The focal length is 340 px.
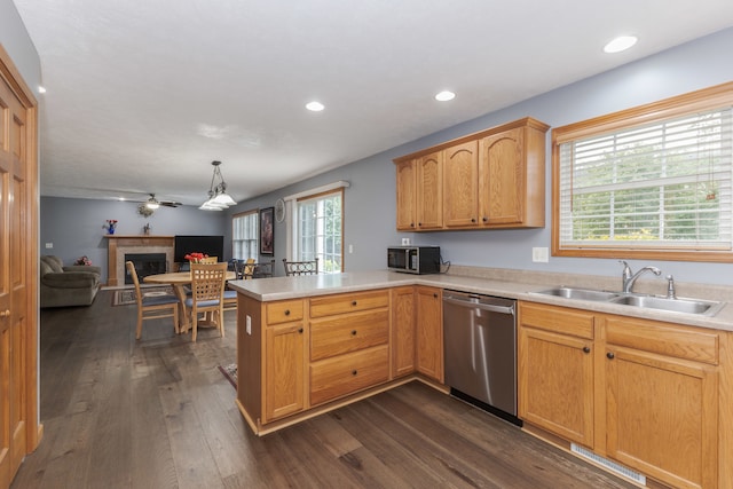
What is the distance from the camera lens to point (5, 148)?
1580mm

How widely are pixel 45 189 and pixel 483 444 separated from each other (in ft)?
30.6

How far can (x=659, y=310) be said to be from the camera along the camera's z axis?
1603 mm

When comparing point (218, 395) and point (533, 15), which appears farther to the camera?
point (218, 395)

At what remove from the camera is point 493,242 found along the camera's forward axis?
302 centimetres

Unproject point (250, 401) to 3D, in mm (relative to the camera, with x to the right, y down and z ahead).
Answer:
(-790, 1067, 2297)

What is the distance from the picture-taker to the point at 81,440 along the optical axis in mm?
2062

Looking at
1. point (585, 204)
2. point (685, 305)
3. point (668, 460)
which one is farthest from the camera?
point (585, 204)

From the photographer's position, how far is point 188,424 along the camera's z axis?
7.40 feet

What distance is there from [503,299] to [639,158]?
127 cm

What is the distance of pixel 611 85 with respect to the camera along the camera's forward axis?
230 centimetres

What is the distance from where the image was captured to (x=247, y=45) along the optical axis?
196 centimetres

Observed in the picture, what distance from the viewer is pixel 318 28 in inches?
71.7

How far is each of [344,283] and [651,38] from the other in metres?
2.44

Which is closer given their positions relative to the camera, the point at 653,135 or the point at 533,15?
the point at 533,15

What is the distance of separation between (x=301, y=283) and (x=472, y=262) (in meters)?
1.62

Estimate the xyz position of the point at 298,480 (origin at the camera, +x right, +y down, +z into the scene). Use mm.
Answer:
(-351, 1217, 1742)

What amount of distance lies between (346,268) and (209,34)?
345cm

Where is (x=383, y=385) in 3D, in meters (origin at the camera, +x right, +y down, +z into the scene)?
(0.14, 1.16, 2.79)

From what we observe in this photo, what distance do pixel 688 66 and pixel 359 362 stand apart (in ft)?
9.26

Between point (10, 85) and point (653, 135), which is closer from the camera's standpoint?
point (10, 85)

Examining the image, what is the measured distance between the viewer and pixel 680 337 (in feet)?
5.07

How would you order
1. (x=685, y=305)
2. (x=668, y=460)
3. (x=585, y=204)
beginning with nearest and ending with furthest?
(x=668, y=460) → (x=685, y=305) → (x=585, y=204)
